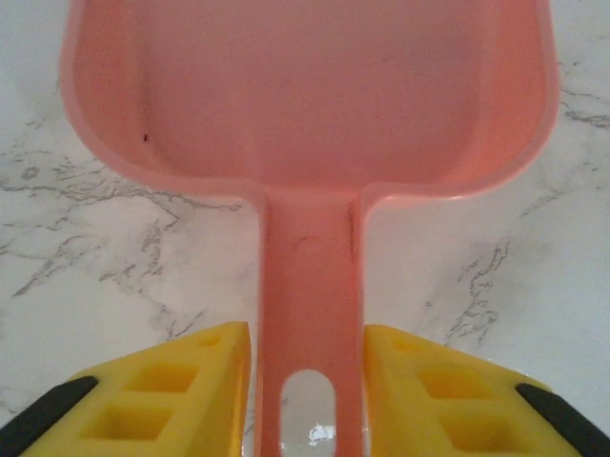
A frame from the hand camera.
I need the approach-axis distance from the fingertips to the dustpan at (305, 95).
The dustpan at (305, 95) is 0.068 meters ahead.
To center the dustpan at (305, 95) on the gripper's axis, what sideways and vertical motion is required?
It's 0.002 meters left and 0.048 meters up in the gripper's frame.
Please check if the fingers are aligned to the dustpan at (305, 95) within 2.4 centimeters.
No.
